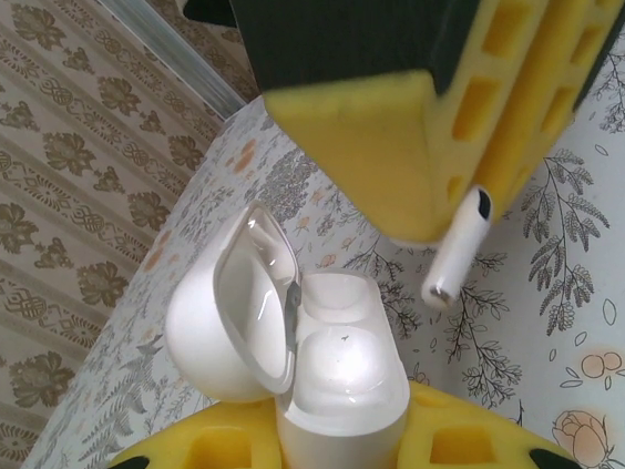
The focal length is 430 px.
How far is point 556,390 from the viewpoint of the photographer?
15.5 centimetres

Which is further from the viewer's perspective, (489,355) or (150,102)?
(150,102)

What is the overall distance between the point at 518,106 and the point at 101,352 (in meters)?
0.548

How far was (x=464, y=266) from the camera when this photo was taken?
0.074 m

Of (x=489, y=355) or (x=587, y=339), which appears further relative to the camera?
(x=489, y=355)

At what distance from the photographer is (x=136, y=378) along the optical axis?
0.407 m

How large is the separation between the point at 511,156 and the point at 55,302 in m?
0.622

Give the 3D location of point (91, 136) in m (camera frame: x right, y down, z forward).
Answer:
(-0.335, -0.148, 0.669)

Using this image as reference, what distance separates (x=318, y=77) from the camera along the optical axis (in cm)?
6.6

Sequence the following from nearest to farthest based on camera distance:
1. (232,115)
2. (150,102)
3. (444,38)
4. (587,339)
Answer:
(444,38) < (587,339) < (150,102) < (232,115)

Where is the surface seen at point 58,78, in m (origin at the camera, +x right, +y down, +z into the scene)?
(-0.376, -0.231, 0.656)

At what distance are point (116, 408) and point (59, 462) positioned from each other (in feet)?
0.282

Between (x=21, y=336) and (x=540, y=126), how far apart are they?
0.620 m

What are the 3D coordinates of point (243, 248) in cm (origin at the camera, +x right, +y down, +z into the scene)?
(-1.3, 0.3, 8.2)

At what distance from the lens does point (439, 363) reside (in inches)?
7.76

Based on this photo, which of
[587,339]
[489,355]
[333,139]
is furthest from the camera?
[489,355]

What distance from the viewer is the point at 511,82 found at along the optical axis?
0.069 metres

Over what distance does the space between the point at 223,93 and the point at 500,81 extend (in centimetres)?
84.2

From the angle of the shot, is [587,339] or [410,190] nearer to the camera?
[410,190]

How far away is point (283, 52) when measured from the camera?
0.229ft

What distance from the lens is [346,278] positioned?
4.03 inches

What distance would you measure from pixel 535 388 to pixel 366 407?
13.1cm

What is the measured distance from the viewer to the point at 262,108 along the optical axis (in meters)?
0.701
